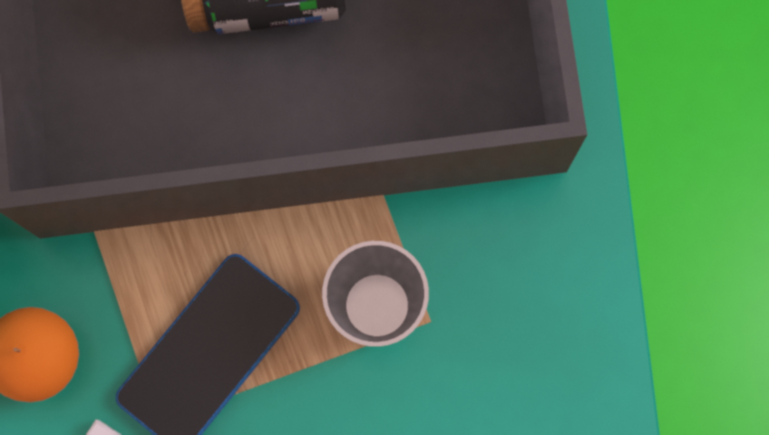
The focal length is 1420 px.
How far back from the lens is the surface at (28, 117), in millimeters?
About 1033 millimetres.
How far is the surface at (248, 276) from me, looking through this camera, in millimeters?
About 1049 millimetres.
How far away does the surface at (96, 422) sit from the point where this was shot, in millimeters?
About 1027 millimetres.
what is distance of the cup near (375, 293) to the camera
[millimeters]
About 1050 millimetres.
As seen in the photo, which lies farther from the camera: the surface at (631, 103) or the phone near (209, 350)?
The surface at (631, 103).
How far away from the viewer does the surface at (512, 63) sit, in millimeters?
About 1084 millimetres.
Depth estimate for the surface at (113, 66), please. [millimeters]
About 1087 millimetres.
